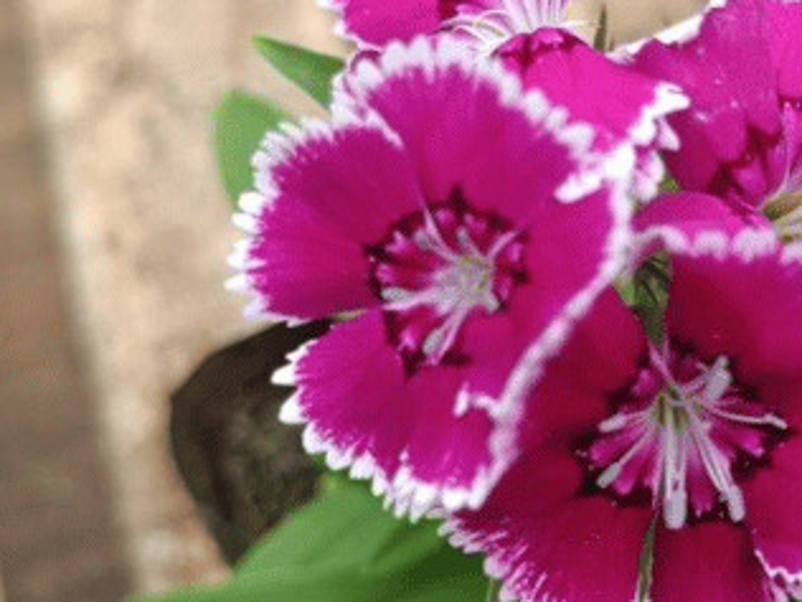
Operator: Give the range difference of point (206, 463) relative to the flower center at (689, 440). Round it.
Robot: 9 centimeters.
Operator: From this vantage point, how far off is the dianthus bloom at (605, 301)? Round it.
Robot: 19 centimeters.
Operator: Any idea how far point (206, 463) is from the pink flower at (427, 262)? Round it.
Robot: 11 centimeters.
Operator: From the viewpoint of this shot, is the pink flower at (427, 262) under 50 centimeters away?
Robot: Yes.
